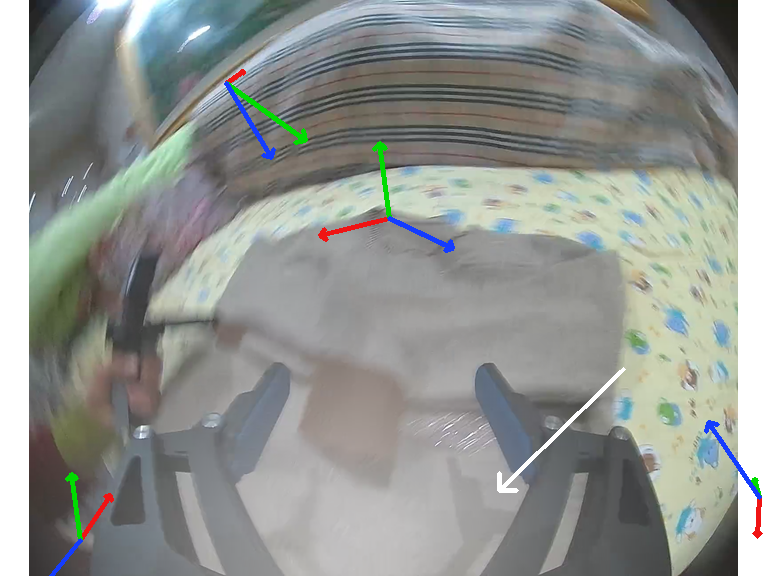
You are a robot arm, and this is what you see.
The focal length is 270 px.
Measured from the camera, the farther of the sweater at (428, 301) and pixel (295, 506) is the sweater at (428, 301).
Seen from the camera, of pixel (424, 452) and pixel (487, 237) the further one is pixel (487, 237).
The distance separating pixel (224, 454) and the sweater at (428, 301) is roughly 238 mm.
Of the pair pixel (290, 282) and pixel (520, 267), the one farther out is pixel (290, 282).
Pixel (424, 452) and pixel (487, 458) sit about 45 mm from each other.
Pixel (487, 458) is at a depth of 145 mm.
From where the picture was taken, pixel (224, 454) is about 61 mm away.
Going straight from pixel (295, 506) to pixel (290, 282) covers 265 mm.
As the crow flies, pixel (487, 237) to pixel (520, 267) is 66 mm.
